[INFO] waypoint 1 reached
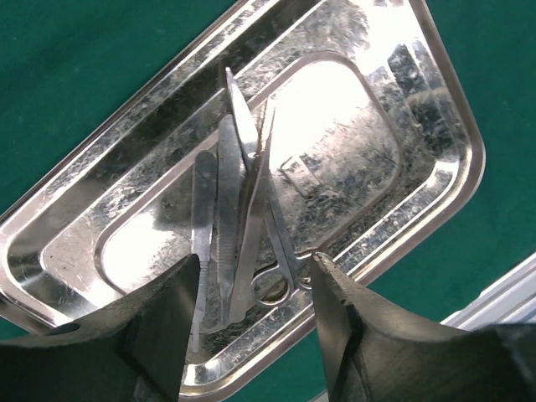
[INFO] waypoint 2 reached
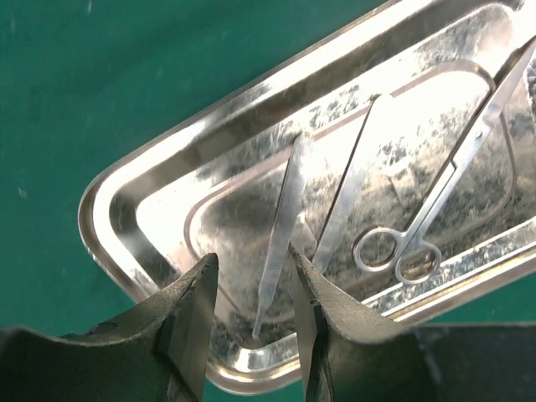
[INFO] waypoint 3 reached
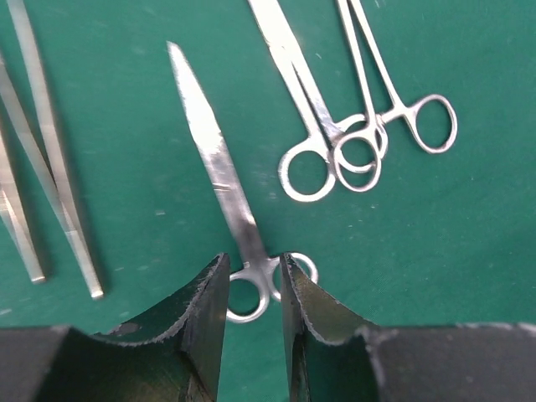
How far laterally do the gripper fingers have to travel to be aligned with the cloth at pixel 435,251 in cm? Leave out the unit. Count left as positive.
-9.6

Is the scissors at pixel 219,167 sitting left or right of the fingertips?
left

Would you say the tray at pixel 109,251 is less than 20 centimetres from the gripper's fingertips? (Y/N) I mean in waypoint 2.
Y

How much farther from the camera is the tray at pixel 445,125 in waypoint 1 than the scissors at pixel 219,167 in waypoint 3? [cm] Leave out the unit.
3.1

